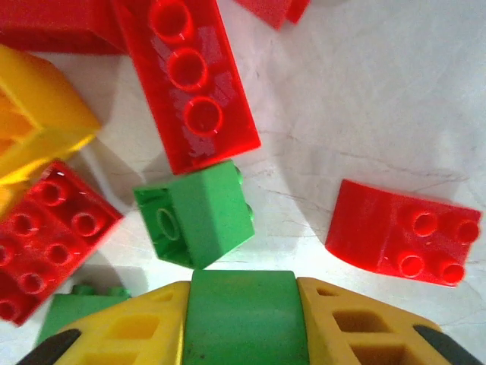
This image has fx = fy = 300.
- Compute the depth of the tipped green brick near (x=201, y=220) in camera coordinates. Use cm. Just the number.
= 10.3
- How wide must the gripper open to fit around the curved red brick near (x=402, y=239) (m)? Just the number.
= 0.031
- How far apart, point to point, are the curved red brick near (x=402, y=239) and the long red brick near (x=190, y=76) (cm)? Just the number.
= 9.6
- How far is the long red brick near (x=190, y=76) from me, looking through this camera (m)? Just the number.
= 0.099
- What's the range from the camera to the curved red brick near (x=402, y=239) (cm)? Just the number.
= 11.0
